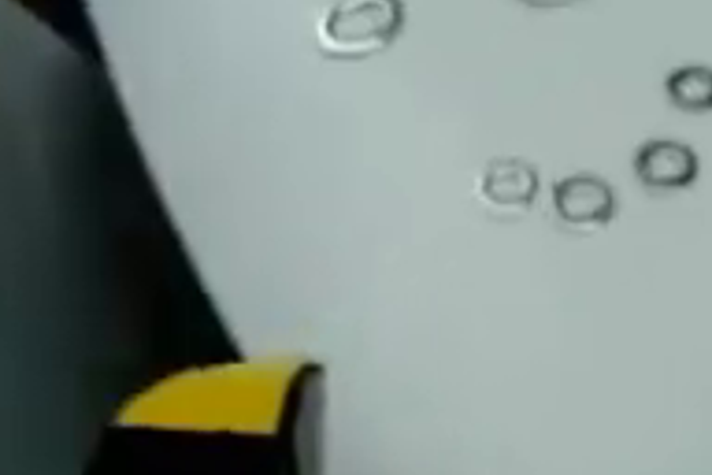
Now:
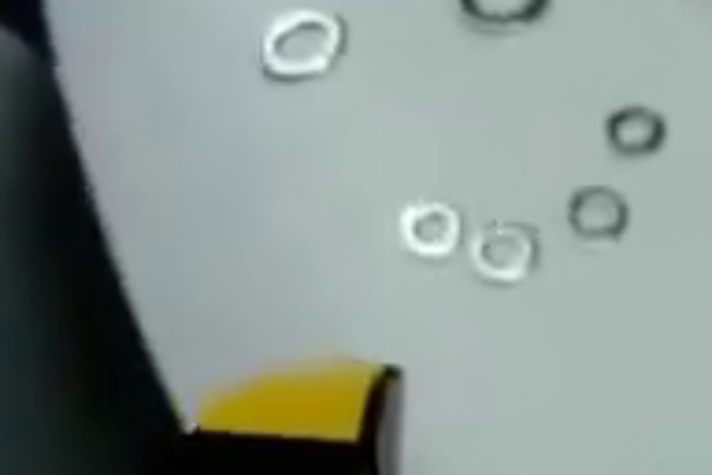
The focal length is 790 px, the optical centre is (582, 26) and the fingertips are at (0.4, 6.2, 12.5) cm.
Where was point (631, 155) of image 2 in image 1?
[693, 110]
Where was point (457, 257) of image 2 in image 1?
[531, 210]
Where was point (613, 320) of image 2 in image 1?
[682, 269]
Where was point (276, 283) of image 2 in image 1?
[351, 247]
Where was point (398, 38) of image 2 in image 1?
[453, 13]
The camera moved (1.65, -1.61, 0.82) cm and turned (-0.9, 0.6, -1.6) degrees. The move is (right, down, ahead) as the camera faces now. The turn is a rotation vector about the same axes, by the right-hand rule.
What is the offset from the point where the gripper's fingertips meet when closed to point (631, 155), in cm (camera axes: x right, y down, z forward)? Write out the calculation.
Same point in image 1: (693, 110)
Lens distortion: small
Without the rotation = (693, 110) rotated by (0.9, -0.6, 1.6) degrees = (682, 100)
Disparity in y = 100 − 155 = -55 px
Pixels from centre = 100 − 26 = 74 px
Depth = (focal length × move down − pixels from centre × move ahead) / disparity = (790 × (-1.61) − 74 × 0.82) / (-55) = (-1271.9 − 60.68) / (-55) = -1332.58 / (-55) = 24.2 cm
Right of the camera = (x − centre x) × depth / focal length = (631 − 582) × 24.2 / 790 = 1.5 cm
Down from the camera = (y − centre y) × depth / focal length = (155 − 26) × 24.2 / 790 = 4.0 cm
From the fingertips = (right, down, depth) − fingertips = (1.5, 4.0, 24.2) − (0.4, 6.2, 12.5) = (1.1, -2.2, 11.7) cm
Between the fingers? no
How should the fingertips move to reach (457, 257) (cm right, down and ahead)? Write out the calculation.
Same point in image 1: (531, 210)
Lens distortion: small
Without the rotation = (531, 210) rotated by (0.9, -0.6, 1.6) degrees = (518, 195)
Disparity in y = 195 − 257 = -62 px
Pixels from centre = 195 − 26 = 169 px
Depth = (focal length × move down − pixels from centre × move ahead) / disparity = (790 × (-1.61) − 169 × 0.82) / (-62) = (-1271.9 − 138.58) / (-62) = -1410.48 / (-62) = 22.7 cm
Right of the camera ≈ -3.7 cm
Down from the camera ≈ 6.9 cm
From the fingertips = (right, down, depth) − fingertips = (-3.7, 6.9, 22.7) − (0.4, 6.2, 12.5) = (-4.1, 0.7, 10.2) cm
Between the fingers? no
